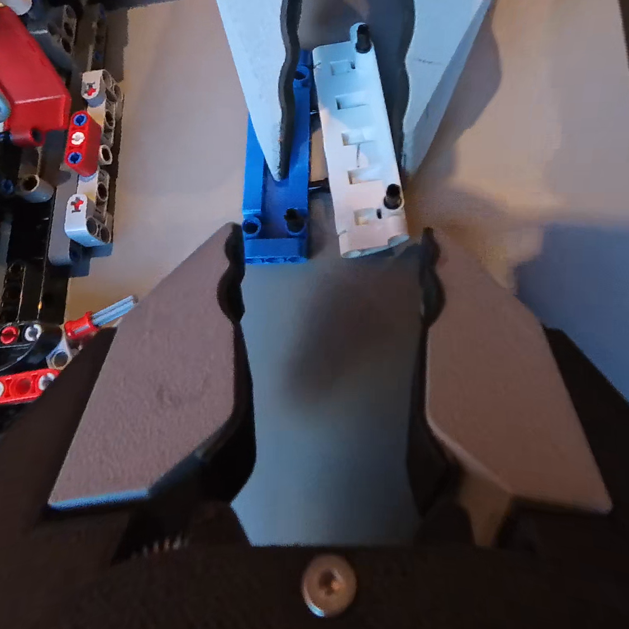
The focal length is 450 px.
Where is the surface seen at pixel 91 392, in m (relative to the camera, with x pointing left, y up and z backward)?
(0.038, -0.012, -0.081)

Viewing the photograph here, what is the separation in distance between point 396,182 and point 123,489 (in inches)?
4.98

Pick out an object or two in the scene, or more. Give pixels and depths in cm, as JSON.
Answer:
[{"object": "worktop", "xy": [175, 95], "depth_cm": 18.4}]

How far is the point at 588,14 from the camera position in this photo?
6.44 inches

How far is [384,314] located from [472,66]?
0.351 ft

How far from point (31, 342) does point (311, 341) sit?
8.5cm

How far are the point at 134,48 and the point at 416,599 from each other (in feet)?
0.74

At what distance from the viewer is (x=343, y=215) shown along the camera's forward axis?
15.5cm

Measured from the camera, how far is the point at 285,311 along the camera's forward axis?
6.28 inches

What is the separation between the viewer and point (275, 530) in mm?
146

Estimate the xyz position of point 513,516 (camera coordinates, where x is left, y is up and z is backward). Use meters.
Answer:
(-0.028, -0.027, -0.064)

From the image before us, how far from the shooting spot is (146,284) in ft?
0.56

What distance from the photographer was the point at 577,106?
6.19 inches

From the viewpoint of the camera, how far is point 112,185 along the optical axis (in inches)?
7.08

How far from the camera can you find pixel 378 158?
158 mm
